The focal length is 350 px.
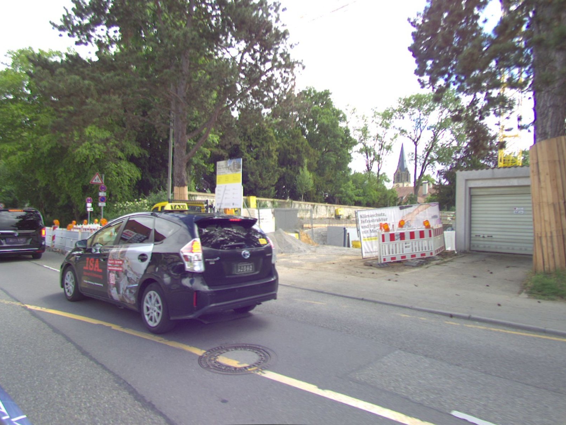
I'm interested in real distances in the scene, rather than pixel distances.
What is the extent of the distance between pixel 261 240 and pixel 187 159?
15629 millimetres

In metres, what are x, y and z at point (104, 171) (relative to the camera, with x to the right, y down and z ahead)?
(-13.51, -3.03, 26.20)

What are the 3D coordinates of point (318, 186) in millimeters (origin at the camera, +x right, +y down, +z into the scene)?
(4848, -3489, 47945)

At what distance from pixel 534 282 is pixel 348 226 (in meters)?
35.3

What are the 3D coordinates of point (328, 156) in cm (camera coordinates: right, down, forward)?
(691, -827, 5358)

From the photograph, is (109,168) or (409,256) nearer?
(409,256)

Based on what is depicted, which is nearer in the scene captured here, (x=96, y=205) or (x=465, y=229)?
(x=465, y=229)

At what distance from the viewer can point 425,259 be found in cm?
1214

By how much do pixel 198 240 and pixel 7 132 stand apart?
32.0m

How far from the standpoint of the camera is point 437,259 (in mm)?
11725

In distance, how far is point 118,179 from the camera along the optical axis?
26065mm

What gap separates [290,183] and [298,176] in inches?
65.8

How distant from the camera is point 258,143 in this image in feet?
135

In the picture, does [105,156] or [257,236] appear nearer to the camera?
[257,236]

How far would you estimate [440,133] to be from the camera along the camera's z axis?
3028 inches

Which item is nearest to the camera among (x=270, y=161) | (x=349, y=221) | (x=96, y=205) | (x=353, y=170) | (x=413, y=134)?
(x=96, y=205)

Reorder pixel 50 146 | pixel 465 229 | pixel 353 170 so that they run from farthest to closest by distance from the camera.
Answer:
pixel 353 170, pixel 50 146, pixel 465 229

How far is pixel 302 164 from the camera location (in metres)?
46.6

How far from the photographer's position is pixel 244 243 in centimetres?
426

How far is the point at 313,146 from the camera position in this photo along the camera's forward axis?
5542cm

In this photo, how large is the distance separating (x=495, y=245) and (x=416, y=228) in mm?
2855

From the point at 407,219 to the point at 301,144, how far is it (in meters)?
36.3

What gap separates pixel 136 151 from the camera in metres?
28.6
